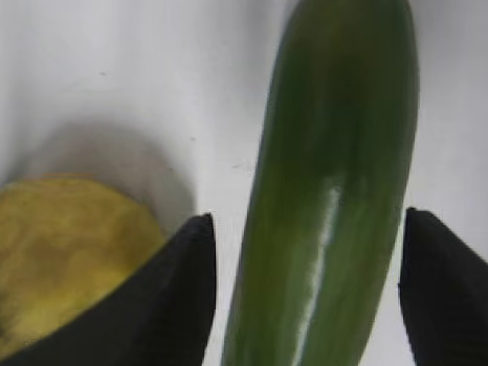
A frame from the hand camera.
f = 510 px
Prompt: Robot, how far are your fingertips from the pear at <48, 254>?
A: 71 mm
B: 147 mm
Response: A

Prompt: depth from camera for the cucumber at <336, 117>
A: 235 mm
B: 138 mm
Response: B

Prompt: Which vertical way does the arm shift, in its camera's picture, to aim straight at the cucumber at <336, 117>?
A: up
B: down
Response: A

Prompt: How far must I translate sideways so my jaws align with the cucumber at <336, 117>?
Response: Right by 8 mm

